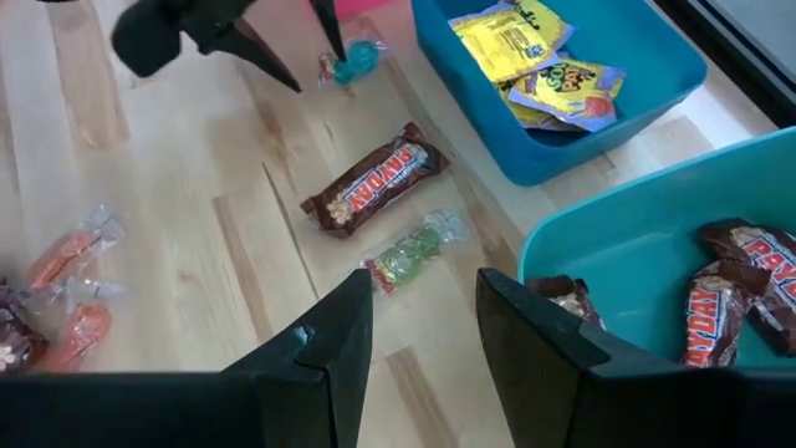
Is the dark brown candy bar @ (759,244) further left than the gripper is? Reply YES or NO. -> NO
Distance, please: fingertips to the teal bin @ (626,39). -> About 27 cm
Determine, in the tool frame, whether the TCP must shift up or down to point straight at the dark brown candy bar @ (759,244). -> Down
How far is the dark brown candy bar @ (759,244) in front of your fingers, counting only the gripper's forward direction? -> About 13 cm
